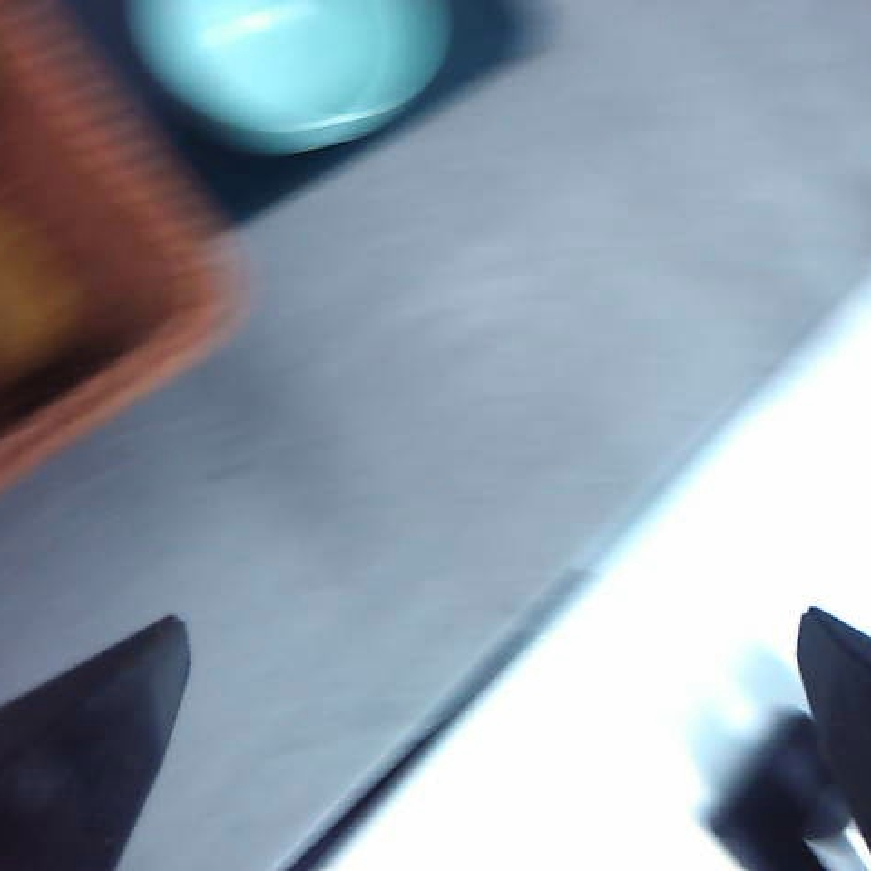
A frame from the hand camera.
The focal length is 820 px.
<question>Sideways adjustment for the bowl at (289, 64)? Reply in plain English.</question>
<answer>About 4.5in left.</answer>
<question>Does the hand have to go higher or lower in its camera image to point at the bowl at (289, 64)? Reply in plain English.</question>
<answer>Camera frame says up.</answer>
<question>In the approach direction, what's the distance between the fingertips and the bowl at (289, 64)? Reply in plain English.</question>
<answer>Looks like 15.3in.</answer>
